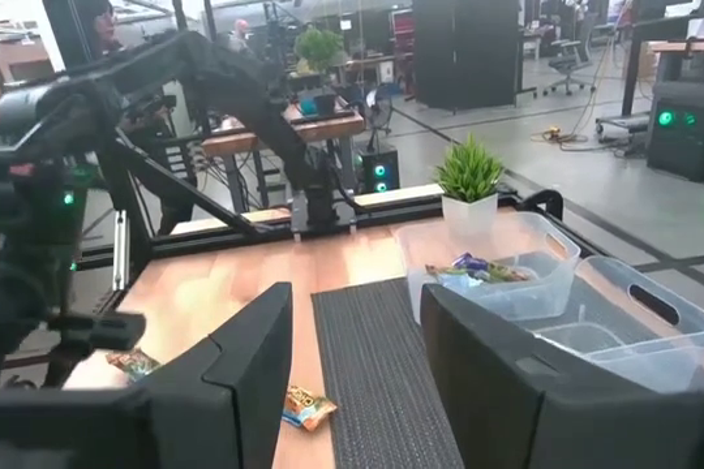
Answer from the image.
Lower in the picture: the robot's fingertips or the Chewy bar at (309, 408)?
the Chewy bar at (309, 408)
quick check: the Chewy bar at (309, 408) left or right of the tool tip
left
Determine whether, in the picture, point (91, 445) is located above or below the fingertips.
below
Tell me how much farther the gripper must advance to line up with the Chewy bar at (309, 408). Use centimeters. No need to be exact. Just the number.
22
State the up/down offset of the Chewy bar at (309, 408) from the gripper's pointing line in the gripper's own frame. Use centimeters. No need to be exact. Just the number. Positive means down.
25
